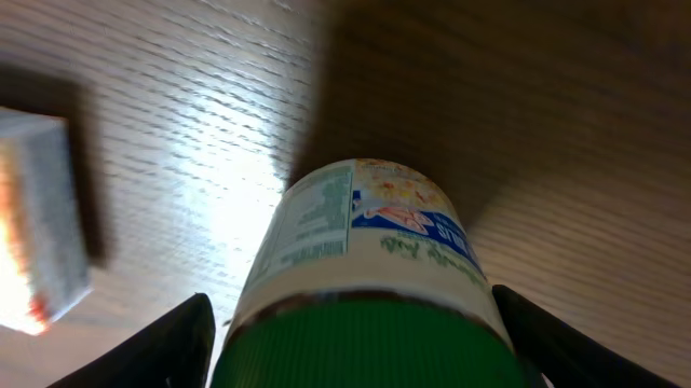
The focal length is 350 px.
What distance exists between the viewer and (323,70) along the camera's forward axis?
10.3cm

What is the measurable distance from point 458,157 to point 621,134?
0.163 feet

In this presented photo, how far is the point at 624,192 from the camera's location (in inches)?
4.62

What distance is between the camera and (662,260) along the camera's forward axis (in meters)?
0.131

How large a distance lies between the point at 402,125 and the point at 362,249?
0.175 feet

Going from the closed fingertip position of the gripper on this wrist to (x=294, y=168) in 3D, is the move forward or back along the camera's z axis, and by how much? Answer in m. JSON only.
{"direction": "forward", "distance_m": 0.024}

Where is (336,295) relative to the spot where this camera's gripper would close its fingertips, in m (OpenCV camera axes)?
(-0.001, -0.017, -0.034)

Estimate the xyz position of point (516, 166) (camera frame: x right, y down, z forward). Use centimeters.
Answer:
(5.7, -0.9, 11.5)

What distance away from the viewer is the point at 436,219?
8.7 cm

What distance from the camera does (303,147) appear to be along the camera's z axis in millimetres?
115

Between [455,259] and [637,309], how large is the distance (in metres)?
0.123

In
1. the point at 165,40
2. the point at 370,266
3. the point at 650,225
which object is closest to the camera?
the point at 370,266

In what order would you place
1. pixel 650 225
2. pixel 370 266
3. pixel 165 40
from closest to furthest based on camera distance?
pixel 370 266 → pixel 165 40 → pixel 650 225

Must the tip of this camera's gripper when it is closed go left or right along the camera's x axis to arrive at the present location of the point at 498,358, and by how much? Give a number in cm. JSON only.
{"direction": "right", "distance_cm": 2.7}

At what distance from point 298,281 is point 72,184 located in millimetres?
102

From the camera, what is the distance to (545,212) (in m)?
0.123

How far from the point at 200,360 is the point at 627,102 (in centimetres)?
14.0

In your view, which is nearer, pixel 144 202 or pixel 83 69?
pixel 83 69

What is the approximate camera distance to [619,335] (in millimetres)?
152

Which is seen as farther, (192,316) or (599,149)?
(599,149)

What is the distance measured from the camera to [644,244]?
5.02 inches

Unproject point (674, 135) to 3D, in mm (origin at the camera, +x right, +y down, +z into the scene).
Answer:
(102, -18, 107)

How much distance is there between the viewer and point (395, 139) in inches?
4.42

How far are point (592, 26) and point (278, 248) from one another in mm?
102

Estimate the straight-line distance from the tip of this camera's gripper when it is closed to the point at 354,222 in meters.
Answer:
0.033

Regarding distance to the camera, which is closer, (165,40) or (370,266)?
(370,266)

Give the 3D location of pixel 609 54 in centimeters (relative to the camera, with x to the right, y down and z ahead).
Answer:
(7.5, -3.9, 9.7)
